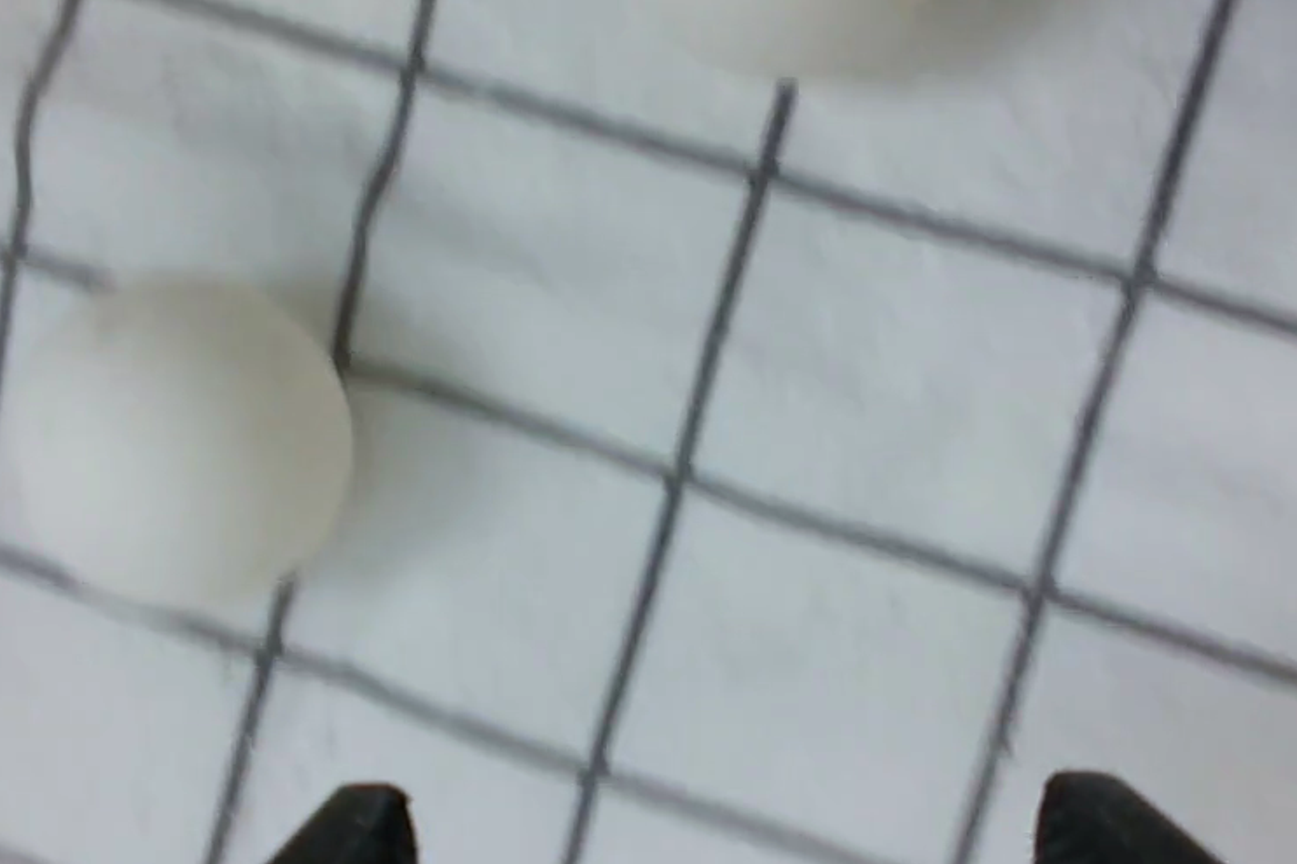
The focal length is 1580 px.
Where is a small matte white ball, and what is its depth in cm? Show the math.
Pixel: (177, 438)
Endpoints: (20, 487), (345, 402)
Apparent size = √((345 − 20)² + (487 − 402)²) = 336 px
Actual size ≈ 4.8 cm
Depth = focal length × actual size ÷ apparent size = 1580 × 4.8 ÷ 336 = 22.6 cm
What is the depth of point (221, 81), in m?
0.21
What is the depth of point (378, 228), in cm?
21.1
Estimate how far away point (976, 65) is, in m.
0.20
